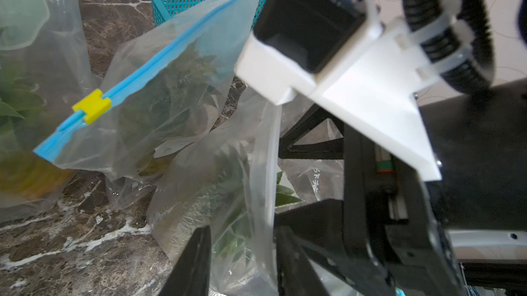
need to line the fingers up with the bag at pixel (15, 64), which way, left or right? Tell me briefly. Should be left.
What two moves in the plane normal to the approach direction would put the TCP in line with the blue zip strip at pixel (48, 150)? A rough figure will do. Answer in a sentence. 0.08 metres to the left and 0.04 metres up should do it.
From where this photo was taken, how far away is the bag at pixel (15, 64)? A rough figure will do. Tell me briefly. Close to 0.18 metres.
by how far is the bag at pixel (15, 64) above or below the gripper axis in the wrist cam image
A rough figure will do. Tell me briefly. The bag at pixel (15, 64) is 0.05 metres up.
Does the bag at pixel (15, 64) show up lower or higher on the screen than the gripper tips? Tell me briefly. The bag at pixel (15, 64) is higher in the photo.
